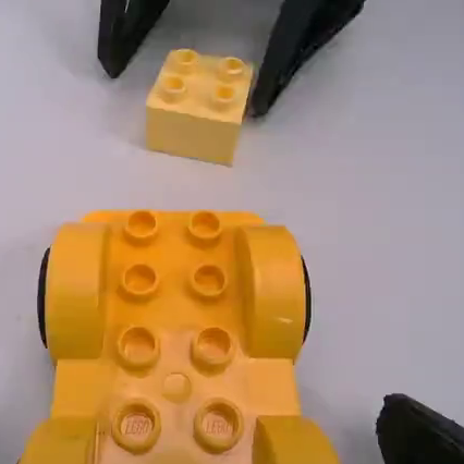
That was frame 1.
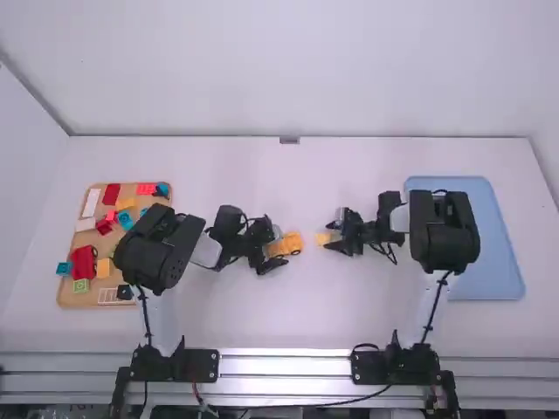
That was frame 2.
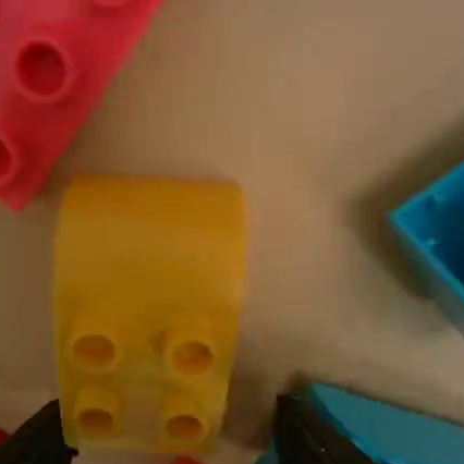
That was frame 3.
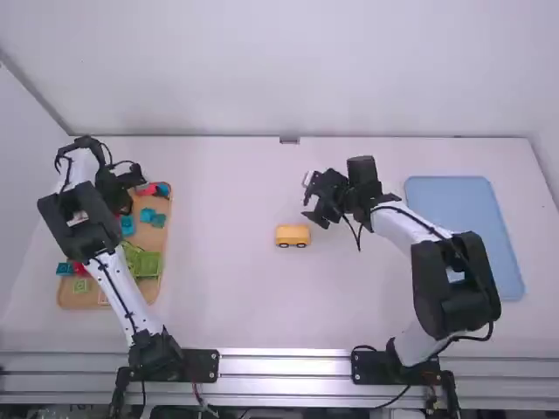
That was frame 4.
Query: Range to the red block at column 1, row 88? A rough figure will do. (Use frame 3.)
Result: Depth: 3 inches.
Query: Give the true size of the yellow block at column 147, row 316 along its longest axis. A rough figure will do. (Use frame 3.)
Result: I'd put the yellow block at column 147, row 316 at 2 inches.
